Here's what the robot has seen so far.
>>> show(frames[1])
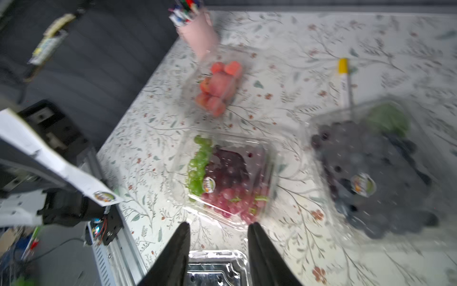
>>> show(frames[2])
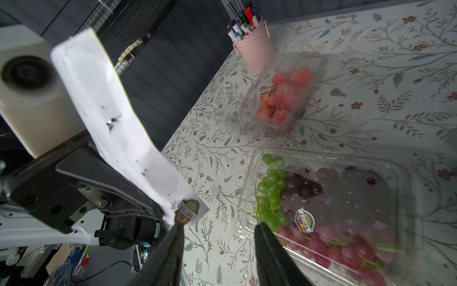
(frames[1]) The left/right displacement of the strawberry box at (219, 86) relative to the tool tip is 0.9 centimeters left.
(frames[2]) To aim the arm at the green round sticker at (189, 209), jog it 2.2 centimeters left and 0.2 centimeters up.
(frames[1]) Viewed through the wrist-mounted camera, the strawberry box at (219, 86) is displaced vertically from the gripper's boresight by 2.3 centimeters up.
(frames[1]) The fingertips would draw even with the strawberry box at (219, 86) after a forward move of 33.8 centimeters.
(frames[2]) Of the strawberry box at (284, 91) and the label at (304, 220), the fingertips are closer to the label.
